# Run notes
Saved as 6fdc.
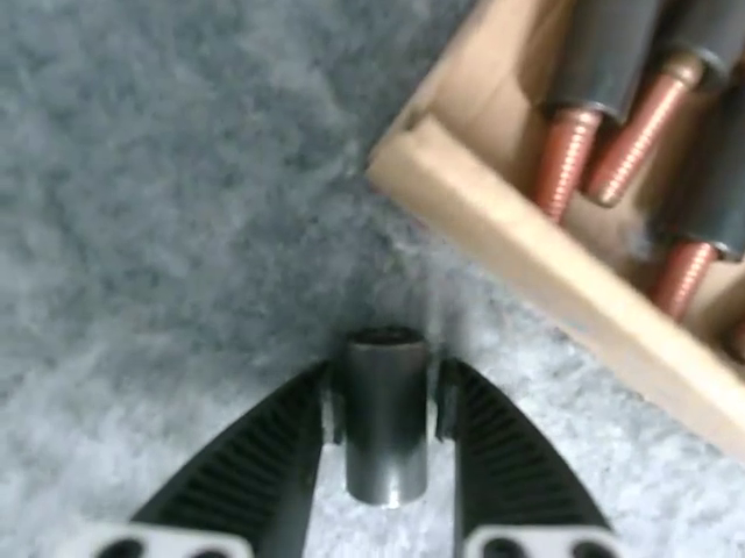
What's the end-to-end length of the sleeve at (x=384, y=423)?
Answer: About 3.5 centimetres
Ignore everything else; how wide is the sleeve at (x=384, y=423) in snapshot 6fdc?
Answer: About 1.7 centimetres
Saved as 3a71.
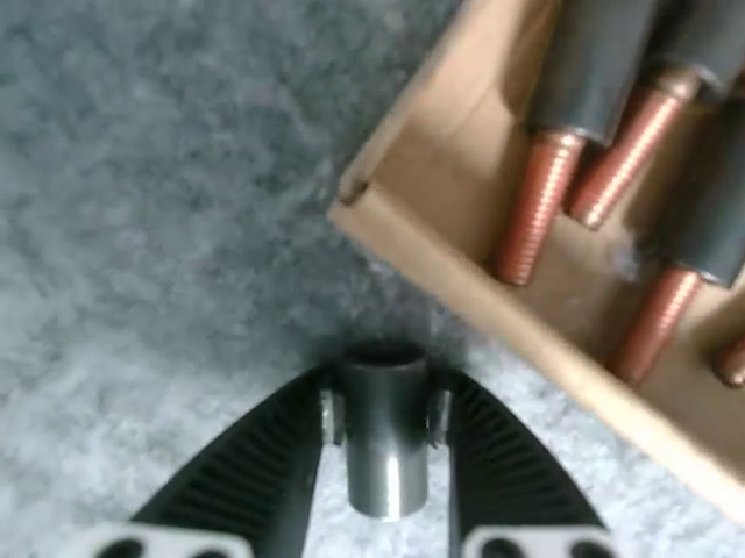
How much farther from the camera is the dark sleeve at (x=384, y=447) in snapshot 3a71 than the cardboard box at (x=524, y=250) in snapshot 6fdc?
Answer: 3.6 centimetres
